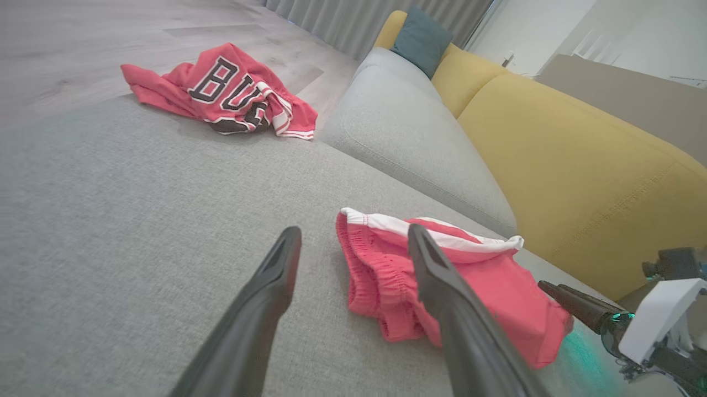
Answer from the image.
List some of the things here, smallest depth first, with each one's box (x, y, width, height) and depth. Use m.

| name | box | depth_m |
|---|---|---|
| red jersey | [121, 43, 197, 97] | 0.297 |
| gray yellow sofa | [319, 11, 388, 288] | 0.605 |
| dark teal pillow | [391, 6, 61, 73] | 2.342 |
| gray curtain | [265, 0, 228, 60] | 3.166 |

